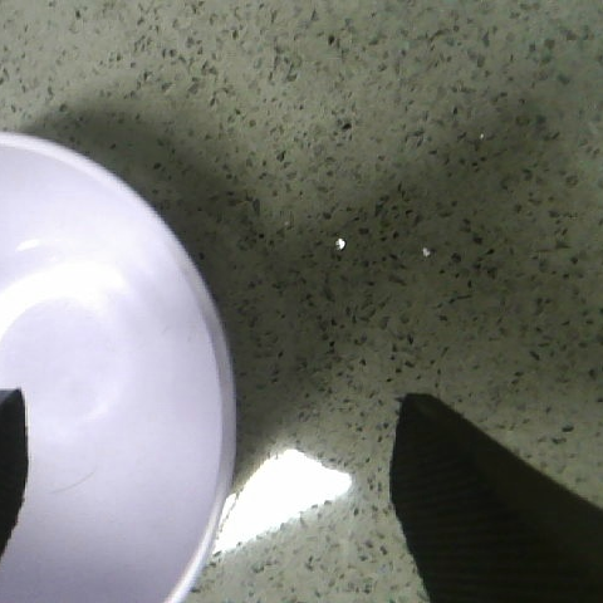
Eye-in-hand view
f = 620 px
- Work out how far the gripper fingertips are from the lavender bowl at x=3, y=366. Give it in centimetres. Roughly is fine.
- 11 cm.
